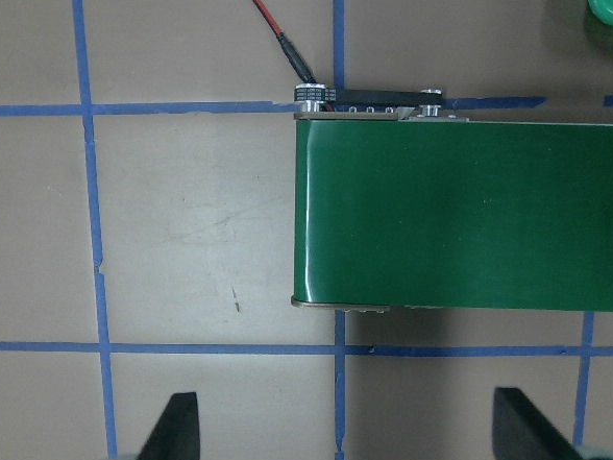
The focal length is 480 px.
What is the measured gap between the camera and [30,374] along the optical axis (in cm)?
50.5

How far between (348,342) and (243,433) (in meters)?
0.15

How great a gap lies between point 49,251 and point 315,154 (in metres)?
0.29

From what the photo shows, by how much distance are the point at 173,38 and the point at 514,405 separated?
0.42 m

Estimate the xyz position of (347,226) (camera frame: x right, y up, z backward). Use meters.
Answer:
(0.033, 0.003, -0.390)

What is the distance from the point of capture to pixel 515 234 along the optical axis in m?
0.39

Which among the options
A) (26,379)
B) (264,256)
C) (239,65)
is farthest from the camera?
(26,379)

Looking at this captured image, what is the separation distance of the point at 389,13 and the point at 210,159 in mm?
210

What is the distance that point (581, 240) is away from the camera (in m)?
0.39

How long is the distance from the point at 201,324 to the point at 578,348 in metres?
0.37

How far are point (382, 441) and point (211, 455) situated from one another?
7.09 inches

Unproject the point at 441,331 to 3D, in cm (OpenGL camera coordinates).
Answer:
(13.3, -10.0, -47.7)

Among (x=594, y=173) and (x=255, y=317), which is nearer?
(x=594, y=173)

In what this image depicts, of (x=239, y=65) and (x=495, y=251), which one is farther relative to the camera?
(x=239, y=65)

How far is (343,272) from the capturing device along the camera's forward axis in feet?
1.30

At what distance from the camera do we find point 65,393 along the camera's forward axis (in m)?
0.51

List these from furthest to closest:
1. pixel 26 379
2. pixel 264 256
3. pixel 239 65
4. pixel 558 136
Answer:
1. pixel 26 379
2. pixel 264 256
3. pixel 239 65
4. pixel 558 136

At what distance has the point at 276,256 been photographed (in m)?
0.47

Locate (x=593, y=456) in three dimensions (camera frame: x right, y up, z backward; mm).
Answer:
(292, -230, -492)

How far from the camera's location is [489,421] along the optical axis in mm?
491

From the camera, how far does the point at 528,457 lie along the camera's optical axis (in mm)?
122

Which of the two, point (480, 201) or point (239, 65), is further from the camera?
point (239, 65)

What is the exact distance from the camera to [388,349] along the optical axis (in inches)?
19.01
